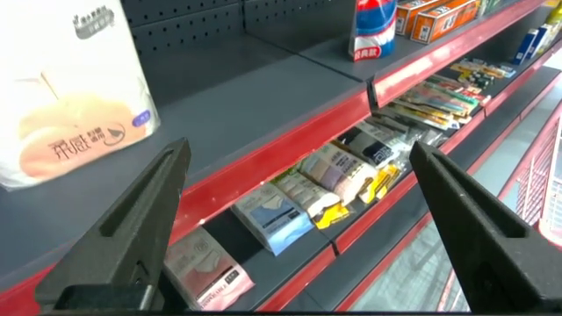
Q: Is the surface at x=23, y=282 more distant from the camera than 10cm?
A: yes
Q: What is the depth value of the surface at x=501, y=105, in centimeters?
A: approximately 170.7cm
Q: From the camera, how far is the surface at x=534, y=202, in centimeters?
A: approximately 62.5cm
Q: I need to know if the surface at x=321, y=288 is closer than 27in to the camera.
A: no
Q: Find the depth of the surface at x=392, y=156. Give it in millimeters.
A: approximately 774mm
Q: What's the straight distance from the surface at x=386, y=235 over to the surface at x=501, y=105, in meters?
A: approximately 1.239m
